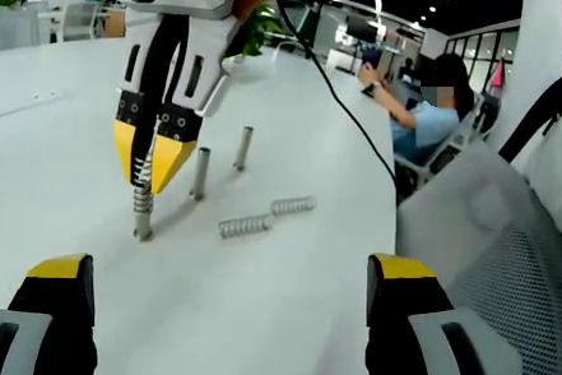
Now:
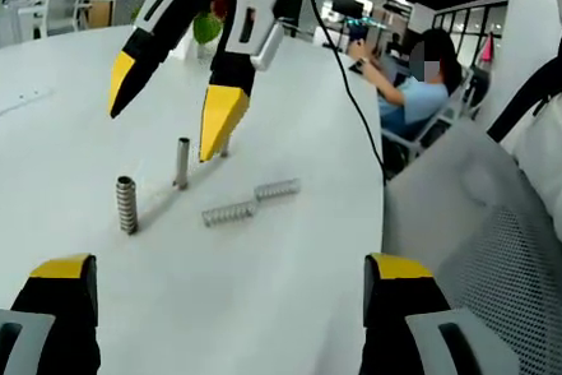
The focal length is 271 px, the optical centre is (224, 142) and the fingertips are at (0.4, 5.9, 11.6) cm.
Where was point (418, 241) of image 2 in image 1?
[428, 259]
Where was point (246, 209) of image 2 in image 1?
[262, 223]
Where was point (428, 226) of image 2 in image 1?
[439, 245]
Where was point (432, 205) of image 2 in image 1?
[443, 225]
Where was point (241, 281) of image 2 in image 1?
[255, 292]
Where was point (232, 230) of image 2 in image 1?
[248, 243]
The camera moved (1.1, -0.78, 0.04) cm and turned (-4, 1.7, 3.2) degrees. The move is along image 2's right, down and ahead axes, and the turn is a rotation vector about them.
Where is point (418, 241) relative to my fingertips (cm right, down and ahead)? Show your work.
In image 1: (428, 259)
Lens distortion: too large to triangulate
Depth by eye ≈ 22.7 cm
Right of the camera ≈ 21.4 cm
Down from the camera ≈ 10.9 cm
From the fingertips = (right, down, depth) - fingertips = (21.4, 10.9, 22.7) - (0.4, 5.9, 11.6) = (21.0, 5.0, 11.1) cm
If I closed now, would that point be between the fingertips? no
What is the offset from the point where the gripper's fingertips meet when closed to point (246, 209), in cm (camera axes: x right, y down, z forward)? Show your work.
In image 1: (262, 223)
Lens distortion: too large to triangulate
Depth by eye ≈ 26.8 cm
Right of the camera ≈ 2.2 cm
Down from the camera ≈ 6.8 cm
From the fingertips = (right, down, depth) - fingertips = (2.2, 6.8, 26.8) - (0.4, 5.9, 11.6) = (1.8, 0.9, 15.2) cm
If I closed now, would that point be between the fingertips? no
